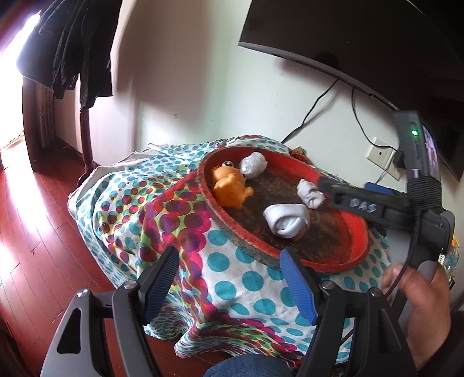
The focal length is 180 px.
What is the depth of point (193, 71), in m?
0.543
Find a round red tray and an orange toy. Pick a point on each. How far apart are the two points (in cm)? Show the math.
Round red tray: pixel (334, 245), depth: about 25.3 cm
Orange toy: pixel (231, 192), depth: about 23.8 cm
Difference across the image: about 19.1 cm
Depth difference = 25.3 - 23.8 = 1.5 cm
Distance = sqrt(difference across the image^2 + depth difference^2) = sqrt(19.1^2 + 1.5^2) = 19.2 cm
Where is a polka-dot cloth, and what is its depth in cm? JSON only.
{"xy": [229, 302], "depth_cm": 17.6}
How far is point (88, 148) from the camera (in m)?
0.713
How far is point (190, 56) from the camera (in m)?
0.512
